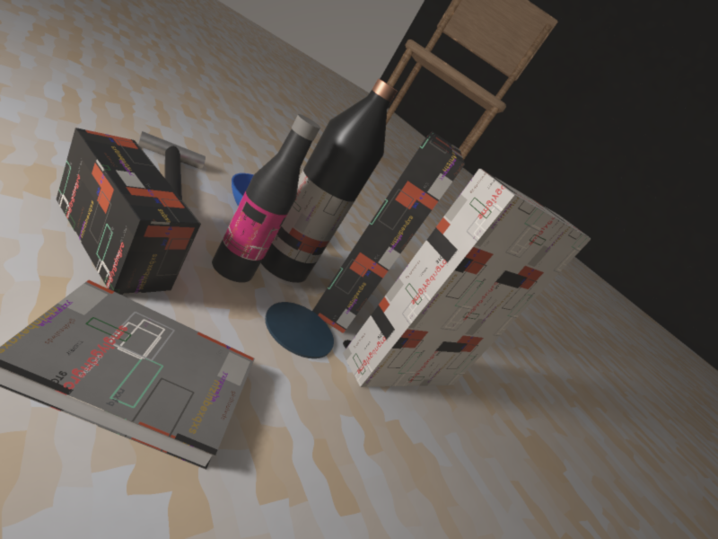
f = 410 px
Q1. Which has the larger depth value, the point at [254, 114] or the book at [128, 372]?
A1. the point at [254, 114]

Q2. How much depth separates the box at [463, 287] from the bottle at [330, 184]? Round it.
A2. approximately 0.08 m

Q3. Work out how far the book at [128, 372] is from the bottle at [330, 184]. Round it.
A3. approximately 0.33 m

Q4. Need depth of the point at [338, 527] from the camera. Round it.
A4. approximately 0.36 m

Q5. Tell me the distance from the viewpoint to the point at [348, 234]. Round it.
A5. approximately 0.93 m

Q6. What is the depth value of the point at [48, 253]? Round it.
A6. approximately 0.42 m

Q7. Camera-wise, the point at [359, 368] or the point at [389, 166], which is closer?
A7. the point at [359, 368]

